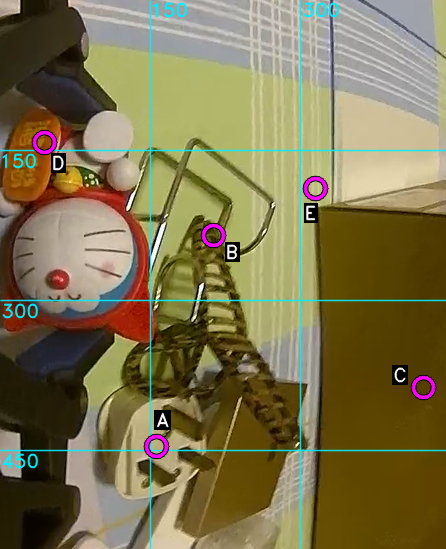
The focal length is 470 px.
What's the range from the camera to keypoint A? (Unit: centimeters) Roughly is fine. Its depth is about 19 centimetres.
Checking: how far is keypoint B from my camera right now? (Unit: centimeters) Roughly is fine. Somewhere near 21 centimetres.
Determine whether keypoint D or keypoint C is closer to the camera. Keypoint D.
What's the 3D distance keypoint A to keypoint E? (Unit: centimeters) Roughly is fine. That's roughly 17 centimetres.
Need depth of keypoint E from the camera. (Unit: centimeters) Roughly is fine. Estimated at 27 centimetres.
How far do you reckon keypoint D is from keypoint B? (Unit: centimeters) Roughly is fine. Roughly 9 centimetres.
